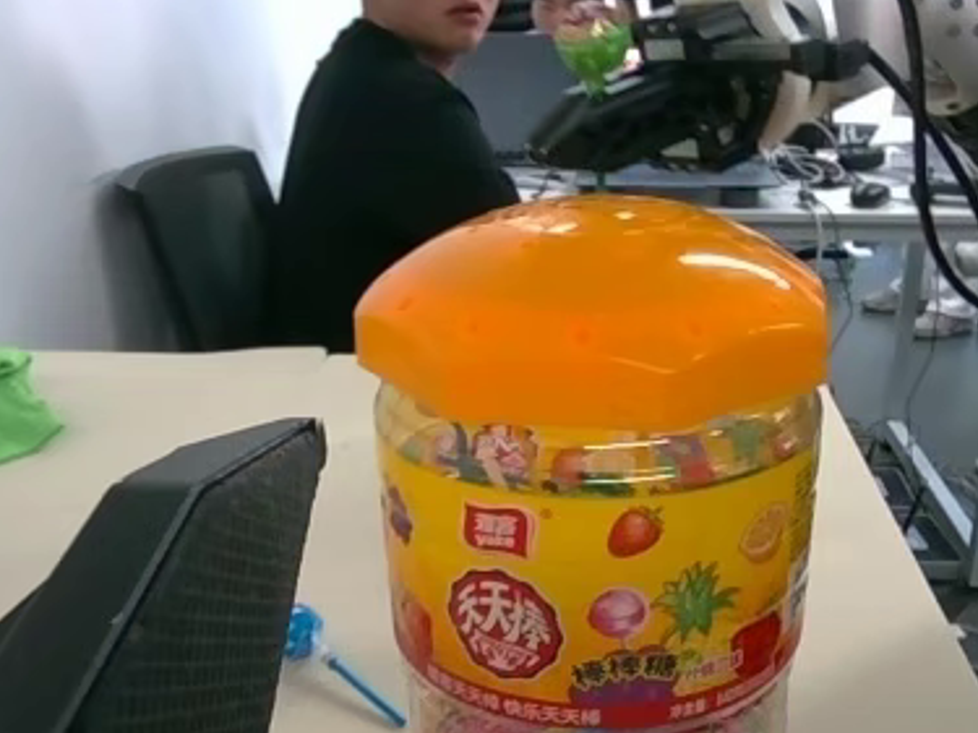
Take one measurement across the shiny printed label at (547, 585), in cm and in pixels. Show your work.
True size ≈ 12.0 cm
Edges: (393, 584), (805, 589)
Apparent size = √((805 - 393)² + (589 - 584)²) = 412 px
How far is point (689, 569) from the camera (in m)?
0.26
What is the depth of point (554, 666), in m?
0.27
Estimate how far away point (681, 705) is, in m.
0.28
